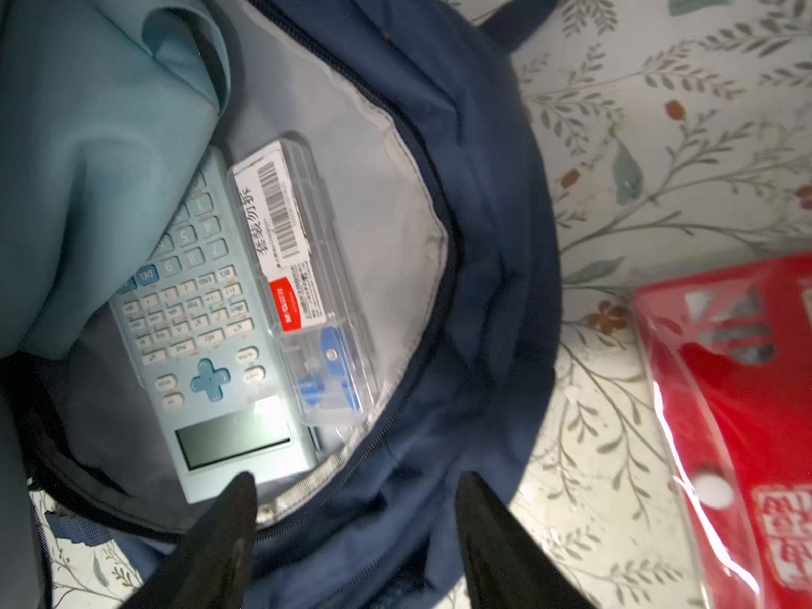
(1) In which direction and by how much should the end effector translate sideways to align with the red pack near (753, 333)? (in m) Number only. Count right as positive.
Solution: 0.165
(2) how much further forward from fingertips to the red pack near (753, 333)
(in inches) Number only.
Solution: 2.2
